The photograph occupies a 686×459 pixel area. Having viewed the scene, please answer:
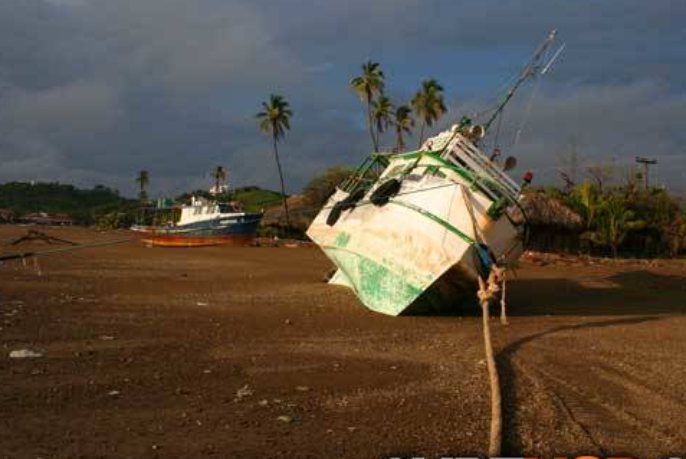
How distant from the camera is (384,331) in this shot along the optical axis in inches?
446

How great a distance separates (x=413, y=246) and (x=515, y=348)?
117 inches

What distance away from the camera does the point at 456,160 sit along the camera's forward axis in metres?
13.4

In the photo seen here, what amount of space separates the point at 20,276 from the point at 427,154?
38.9ft

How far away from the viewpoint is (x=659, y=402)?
736 centimetres

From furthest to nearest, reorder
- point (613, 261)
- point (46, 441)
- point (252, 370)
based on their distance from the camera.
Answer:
point (613, 261) > point (252, 370) > point (46, 441)

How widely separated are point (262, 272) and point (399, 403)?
51.7 feet

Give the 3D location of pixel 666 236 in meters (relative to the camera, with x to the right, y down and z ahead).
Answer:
(18.53, 0.41, 38.70)

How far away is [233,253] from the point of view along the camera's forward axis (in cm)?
3179

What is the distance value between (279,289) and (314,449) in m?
11.7

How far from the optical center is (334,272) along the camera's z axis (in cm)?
2035

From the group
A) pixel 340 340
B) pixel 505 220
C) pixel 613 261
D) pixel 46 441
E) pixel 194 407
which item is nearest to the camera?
pixel 46 441

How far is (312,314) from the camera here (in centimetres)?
1304

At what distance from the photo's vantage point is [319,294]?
16248mm

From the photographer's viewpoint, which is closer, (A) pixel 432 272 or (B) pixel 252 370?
(B) pixel 252 370

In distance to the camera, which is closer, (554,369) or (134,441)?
(134,441)

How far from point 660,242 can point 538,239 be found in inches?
315

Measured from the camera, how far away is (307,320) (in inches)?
485

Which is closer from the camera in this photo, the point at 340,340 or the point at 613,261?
the point at 340,340

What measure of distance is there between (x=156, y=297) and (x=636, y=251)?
31.4 metres

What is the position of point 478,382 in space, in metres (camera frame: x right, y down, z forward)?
(1.56, 1.76, 7.86)

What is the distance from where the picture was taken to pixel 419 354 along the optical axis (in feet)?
31.0

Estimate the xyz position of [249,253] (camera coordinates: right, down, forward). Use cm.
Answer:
(-431, 113, 3161)
